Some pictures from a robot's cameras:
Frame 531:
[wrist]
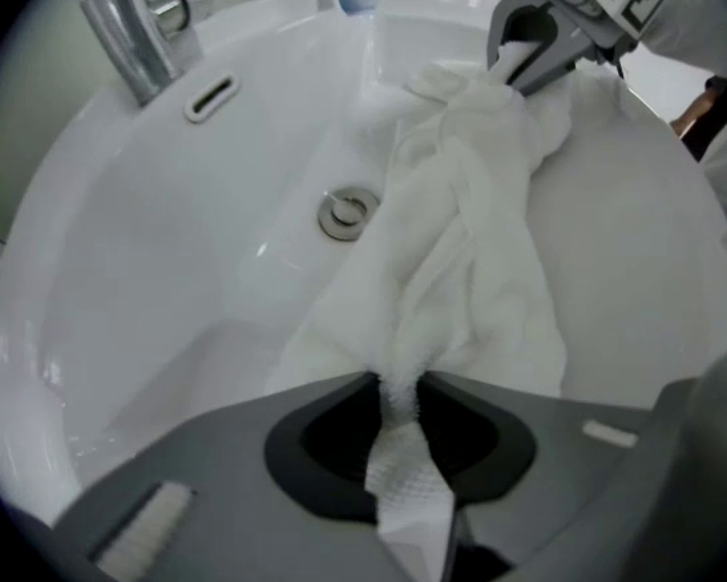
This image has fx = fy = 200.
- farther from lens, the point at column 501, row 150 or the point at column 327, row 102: The point at column 327, row 102.
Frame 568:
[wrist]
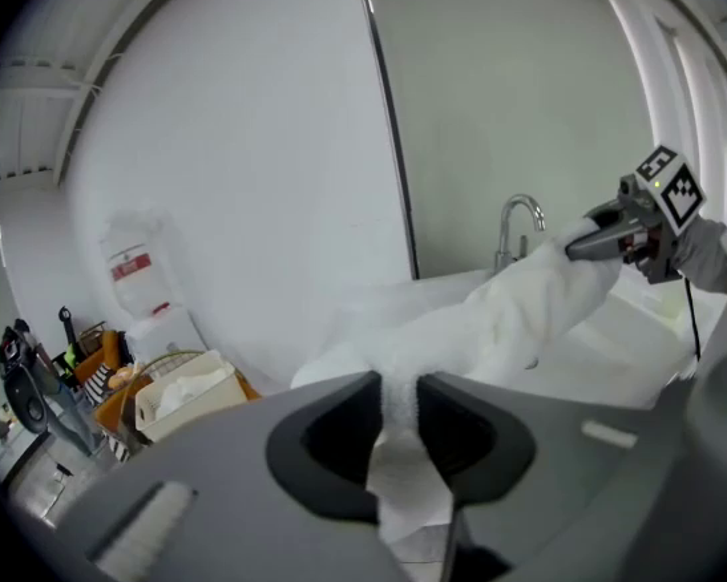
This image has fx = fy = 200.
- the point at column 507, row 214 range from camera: 0.387 m.
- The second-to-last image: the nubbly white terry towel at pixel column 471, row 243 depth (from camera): 0.120 m.
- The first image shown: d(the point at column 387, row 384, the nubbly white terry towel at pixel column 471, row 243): 0.104 m.
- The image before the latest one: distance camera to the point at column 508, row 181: 0.127 m.
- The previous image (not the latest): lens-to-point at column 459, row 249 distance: 0.121 m.
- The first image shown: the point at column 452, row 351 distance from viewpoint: 0.109 m.
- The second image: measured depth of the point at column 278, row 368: 0.853 m.
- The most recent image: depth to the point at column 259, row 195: 0.551 m.
